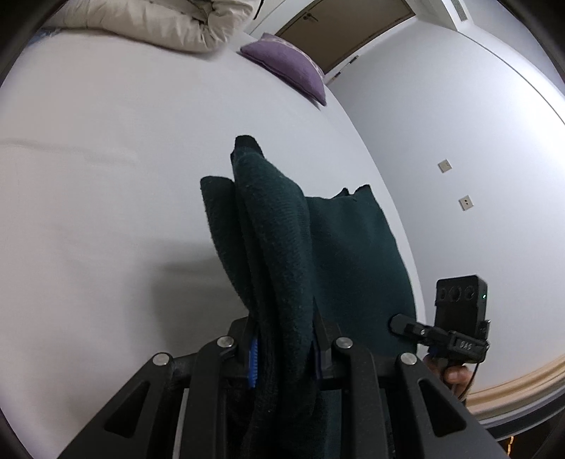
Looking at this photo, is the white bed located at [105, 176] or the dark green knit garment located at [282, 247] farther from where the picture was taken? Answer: The white bed
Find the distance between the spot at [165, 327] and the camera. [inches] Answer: Around 6.9 in
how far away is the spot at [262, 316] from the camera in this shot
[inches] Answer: Around 3.4 in
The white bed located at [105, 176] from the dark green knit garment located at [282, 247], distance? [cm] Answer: Around 23.7 cm
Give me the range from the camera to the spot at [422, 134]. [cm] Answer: Around 139.9 cm
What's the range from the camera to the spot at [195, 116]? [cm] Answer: Around 31.1 cm
